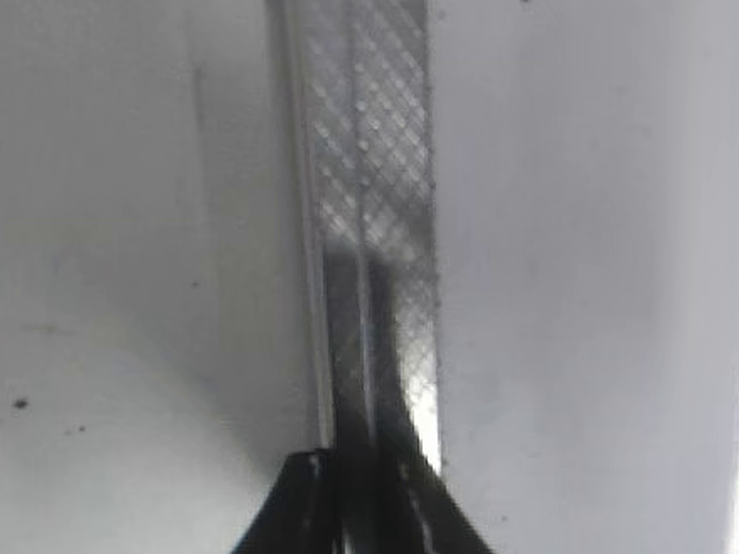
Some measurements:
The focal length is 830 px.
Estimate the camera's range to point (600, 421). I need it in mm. 130 millimeters
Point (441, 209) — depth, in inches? 4.6 inches
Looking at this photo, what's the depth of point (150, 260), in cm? 11.2 centimeters
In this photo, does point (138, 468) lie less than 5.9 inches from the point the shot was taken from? yes
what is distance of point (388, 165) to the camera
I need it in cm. 11.2 centimeters
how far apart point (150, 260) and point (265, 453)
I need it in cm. 3.4 centimeters
